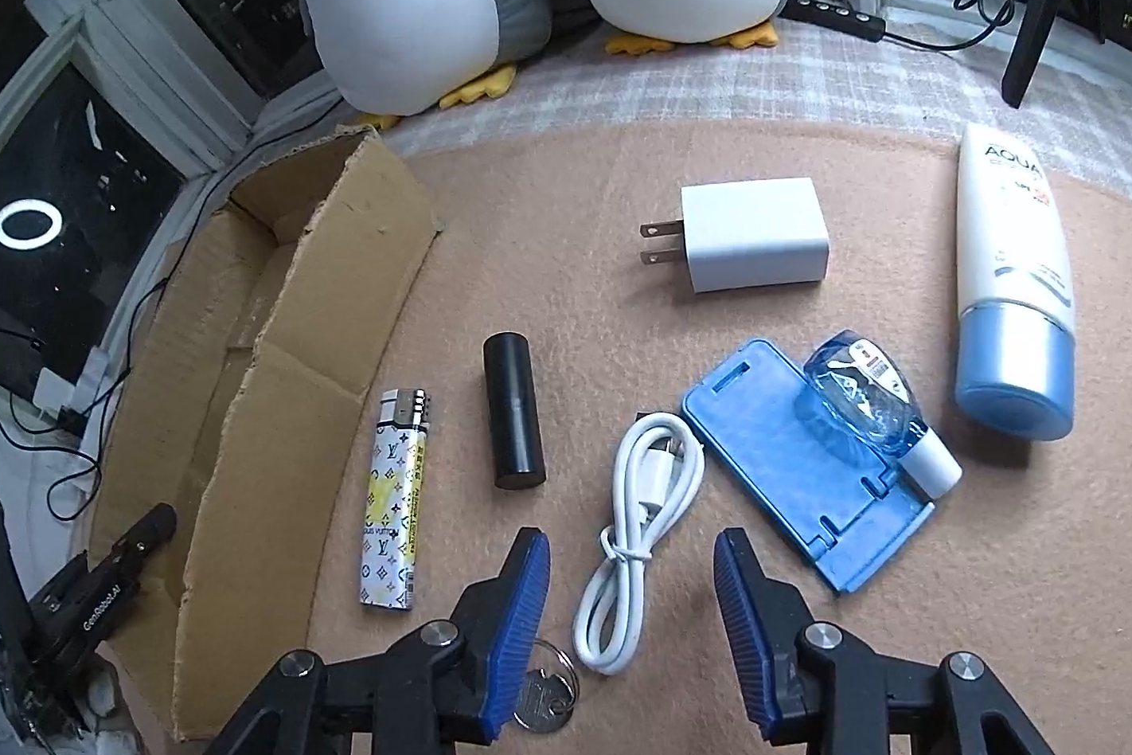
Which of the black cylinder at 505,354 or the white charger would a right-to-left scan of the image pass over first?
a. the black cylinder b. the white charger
b

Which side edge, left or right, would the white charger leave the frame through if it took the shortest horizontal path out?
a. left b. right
b

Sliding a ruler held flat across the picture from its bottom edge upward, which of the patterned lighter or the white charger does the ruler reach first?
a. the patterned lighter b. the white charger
a

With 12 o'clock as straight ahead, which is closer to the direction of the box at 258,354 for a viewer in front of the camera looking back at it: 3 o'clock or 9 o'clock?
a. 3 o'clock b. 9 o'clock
a

